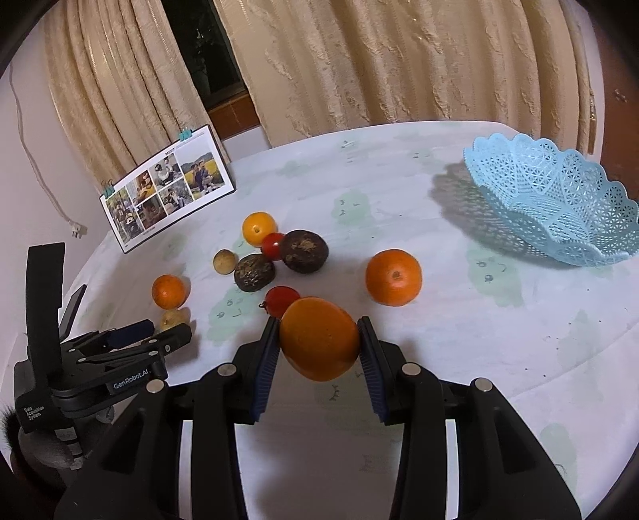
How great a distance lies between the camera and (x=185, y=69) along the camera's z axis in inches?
19.43

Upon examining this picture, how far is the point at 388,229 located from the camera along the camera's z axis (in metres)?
0.230

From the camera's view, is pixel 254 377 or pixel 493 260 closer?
pixel 254 377

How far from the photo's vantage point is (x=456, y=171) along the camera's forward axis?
0.273 m

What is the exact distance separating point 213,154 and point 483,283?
0.455 meters

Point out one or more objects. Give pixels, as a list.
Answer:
- light blue lace basket (560,199)

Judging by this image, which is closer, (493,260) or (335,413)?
(335,413)

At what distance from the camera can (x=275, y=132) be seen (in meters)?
0.637

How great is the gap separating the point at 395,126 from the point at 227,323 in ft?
1.469

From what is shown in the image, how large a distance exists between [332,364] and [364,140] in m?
0.429

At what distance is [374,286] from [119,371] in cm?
17.4

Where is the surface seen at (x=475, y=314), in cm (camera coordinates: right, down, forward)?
(10.9, 3.5, 14.1)

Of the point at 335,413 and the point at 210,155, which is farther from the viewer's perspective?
the point at 210,155

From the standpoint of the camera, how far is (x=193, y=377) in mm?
170

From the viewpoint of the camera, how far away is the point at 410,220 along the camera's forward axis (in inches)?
9.08

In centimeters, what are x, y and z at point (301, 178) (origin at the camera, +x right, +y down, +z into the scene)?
(-2.4, -13.3, 37.3)

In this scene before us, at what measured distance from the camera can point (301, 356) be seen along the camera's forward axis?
0.333 ft

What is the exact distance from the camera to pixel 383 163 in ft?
1.107
